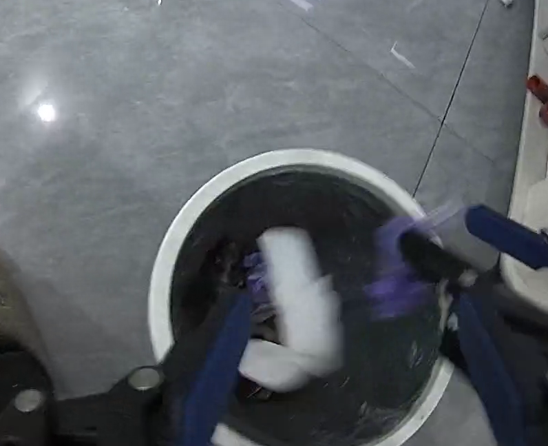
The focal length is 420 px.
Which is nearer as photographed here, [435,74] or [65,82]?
[65,82]

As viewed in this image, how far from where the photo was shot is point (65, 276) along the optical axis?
497mm

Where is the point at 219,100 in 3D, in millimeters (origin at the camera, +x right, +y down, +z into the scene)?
(-87, -181, 621)

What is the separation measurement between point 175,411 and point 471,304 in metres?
0.075

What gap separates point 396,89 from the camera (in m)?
0.736

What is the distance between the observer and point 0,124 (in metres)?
0.507

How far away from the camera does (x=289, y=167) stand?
33.3 centimetres

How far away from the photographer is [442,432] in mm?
579

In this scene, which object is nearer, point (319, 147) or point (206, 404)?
point (206, 404)

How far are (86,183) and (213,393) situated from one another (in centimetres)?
51.6

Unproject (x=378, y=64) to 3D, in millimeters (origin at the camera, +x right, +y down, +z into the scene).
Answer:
(191, -297, 739)

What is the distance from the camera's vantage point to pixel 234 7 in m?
0.674

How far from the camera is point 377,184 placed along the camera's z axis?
13.38 inches

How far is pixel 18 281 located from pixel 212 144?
0.335 meters

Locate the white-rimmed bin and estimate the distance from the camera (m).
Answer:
[169,265], 0.272 m

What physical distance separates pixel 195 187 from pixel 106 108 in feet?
0.578

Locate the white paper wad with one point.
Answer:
(299, 307)

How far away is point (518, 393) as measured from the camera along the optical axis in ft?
0.219

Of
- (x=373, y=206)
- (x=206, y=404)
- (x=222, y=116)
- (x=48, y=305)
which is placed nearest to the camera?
(x=206, y=404)
